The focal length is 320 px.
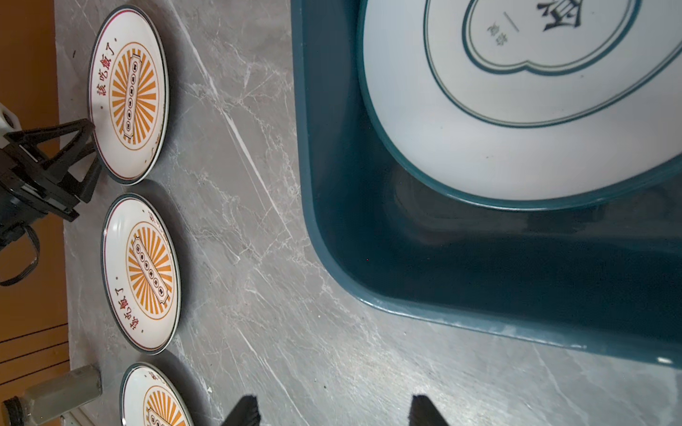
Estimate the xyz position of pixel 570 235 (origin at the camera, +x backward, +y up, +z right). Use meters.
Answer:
(-0.162, -0.011, 0.115)

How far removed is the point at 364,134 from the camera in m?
0.202

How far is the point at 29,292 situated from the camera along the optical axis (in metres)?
0.530

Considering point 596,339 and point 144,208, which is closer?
point 596,339

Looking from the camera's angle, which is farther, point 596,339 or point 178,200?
point 178,200

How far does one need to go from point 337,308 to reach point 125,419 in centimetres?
39.4

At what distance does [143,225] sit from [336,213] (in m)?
0.313

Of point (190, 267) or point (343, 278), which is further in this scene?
point (190, 267)

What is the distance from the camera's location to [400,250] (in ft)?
0.631

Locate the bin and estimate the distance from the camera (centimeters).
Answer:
(332, 201), 17.2 centimeters

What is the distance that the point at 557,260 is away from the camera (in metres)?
0.162

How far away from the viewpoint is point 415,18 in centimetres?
18.7

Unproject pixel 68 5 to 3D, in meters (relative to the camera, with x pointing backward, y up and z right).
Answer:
(-0.462, 0.278, -0.391)

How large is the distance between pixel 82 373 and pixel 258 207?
0.453m

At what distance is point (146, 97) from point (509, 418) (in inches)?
16.99

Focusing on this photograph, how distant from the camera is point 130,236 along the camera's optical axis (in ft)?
1.313

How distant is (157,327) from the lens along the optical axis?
1.218 feet

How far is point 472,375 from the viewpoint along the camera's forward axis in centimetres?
19.7
